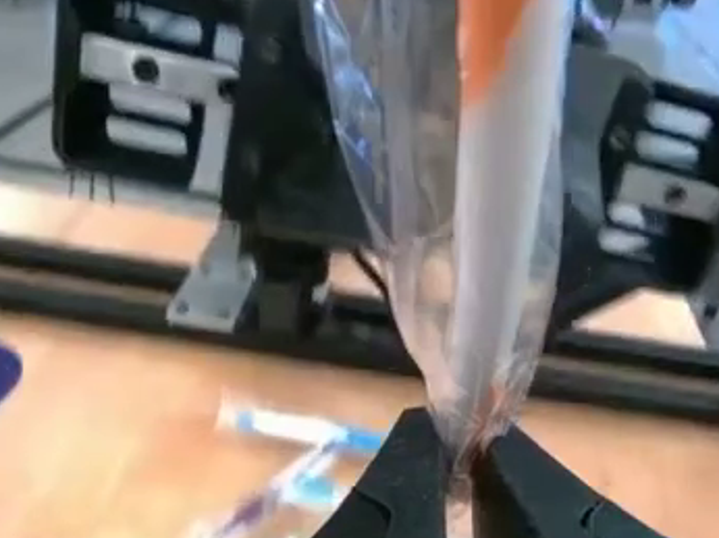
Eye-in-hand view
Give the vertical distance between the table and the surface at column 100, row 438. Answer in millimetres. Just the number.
0
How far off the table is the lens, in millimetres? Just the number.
329
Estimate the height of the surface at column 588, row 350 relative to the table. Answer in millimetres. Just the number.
19
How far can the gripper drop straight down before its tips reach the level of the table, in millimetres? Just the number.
250
